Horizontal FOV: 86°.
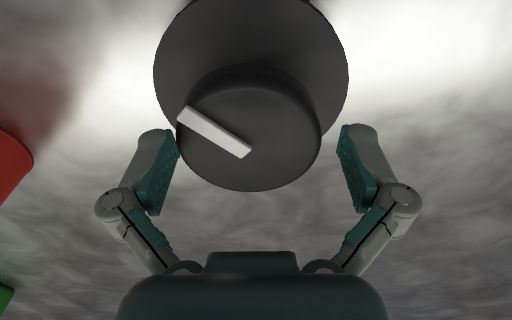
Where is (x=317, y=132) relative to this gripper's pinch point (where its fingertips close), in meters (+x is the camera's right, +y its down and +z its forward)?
(0.027, -0.003, 0.000)

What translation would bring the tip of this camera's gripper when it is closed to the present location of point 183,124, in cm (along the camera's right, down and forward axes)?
(-3.1, -0.6, -0.2)

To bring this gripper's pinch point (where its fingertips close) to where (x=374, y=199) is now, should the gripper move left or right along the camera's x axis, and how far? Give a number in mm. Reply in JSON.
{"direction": "right", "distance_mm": 42}

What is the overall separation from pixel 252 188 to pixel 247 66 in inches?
2.50

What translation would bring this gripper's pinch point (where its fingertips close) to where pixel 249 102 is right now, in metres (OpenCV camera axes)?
(-0.003, -0.014, -0.011)

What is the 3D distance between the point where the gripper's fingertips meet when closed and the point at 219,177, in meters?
0.034

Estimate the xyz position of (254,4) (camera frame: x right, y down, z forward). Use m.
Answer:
(-0.001, -0.070, 0.125)

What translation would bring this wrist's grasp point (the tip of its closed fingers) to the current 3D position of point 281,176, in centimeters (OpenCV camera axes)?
(1.3, 1.7, 2.0)

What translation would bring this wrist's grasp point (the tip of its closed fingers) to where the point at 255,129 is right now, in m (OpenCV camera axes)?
(-0.001, -0.004, -0.001)

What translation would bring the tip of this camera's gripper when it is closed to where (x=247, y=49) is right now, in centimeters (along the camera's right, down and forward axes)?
(-0.5, -4.7, 2.0)

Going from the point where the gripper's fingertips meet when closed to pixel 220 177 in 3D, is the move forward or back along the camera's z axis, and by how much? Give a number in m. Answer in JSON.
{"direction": "forward", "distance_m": 0.022}

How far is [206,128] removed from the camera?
113 millimetres

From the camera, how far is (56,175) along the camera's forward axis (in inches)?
8.77

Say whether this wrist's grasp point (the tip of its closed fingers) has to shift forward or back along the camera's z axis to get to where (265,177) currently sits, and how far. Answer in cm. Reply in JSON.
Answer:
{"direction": "forward", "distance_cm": 2.1}

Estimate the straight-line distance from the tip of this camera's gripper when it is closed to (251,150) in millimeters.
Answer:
9

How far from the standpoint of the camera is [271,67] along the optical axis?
4.56 inches

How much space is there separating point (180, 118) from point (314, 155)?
0.063m

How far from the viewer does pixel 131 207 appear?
0.290ft

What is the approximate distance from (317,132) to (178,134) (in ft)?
0.201

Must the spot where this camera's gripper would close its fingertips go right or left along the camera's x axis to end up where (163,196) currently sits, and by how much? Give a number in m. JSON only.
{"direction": "left", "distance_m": 0.036}
